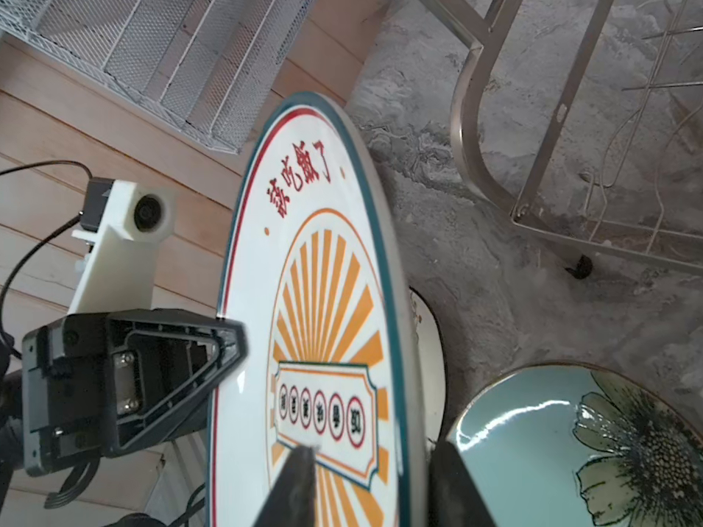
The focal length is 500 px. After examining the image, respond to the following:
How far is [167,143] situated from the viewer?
713 millimetres

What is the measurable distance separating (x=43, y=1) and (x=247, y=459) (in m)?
0.559

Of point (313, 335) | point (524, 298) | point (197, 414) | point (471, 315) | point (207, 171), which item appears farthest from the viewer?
point (207, 171)

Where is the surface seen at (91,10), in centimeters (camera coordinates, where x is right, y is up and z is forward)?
(-30.6, 27.9, 56.4)

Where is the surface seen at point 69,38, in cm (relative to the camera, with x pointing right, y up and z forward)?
(-32.7, 24.6, 56.3)

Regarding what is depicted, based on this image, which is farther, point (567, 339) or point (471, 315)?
point (471, 315)

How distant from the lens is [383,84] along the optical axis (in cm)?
68.8

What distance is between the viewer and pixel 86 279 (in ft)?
0.868

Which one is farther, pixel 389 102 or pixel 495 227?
pixel 389 102

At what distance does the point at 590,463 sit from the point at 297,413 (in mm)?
194

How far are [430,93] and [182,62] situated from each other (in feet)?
1.039

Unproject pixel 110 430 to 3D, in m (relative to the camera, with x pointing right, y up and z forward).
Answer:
(-0.117, -0.074, 0.260)

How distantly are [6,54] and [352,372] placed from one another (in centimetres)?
67.4

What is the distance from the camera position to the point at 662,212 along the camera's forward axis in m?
0.308

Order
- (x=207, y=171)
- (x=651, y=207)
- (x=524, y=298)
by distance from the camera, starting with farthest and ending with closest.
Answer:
(x=207, y=171) > (x=524, y=298) > (x=651, y=207)

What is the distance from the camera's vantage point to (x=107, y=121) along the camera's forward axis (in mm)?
671

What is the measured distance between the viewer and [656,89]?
0.340m

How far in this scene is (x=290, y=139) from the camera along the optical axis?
18.2 centimetres

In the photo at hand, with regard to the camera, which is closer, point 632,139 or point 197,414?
point 197,414

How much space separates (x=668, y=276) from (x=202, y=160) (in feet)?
2.061

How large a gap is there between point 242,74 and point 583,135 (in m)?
0.442

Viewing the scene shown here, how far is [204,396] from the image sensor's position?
0.256 m

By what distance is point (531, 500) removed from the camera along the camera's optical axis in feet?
1.036
